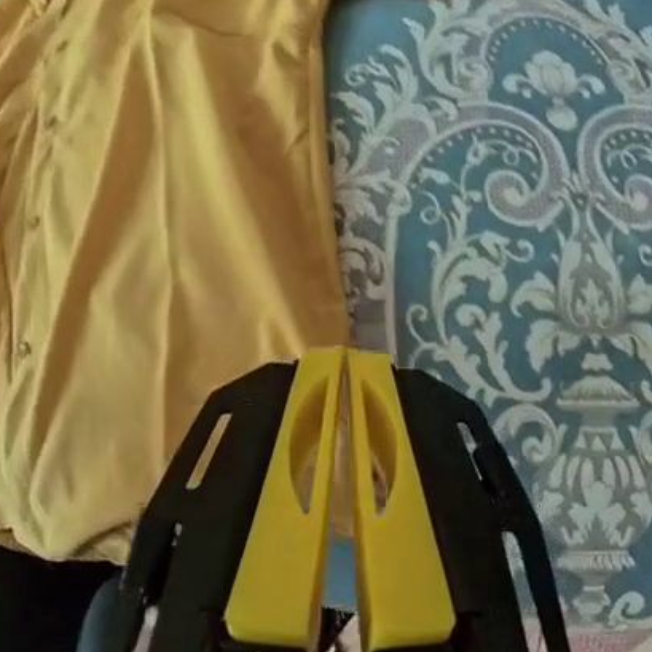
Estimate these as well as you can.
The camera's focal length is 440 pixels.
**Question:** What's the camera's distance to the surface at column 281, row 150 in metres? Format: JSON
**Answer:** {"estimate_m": 0.301}

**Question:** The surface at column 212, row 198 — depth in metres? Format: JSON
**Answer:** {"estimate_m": 0.309}

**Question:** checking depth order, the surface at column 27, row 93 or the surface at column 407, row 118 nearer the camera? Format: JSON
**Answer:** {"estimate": "surface at column 407, row 118"}

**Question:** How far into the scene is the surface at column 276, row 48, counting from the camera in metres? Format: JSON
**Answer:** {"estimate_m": 0.317}

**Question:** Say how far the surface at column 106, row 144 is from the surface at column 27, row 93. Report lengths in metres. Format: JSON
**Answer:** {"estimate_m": 0.210}

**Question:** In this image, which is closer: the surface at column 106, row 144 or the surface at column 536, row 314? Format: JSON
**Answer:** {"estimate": "surface at column 536, row 314"}

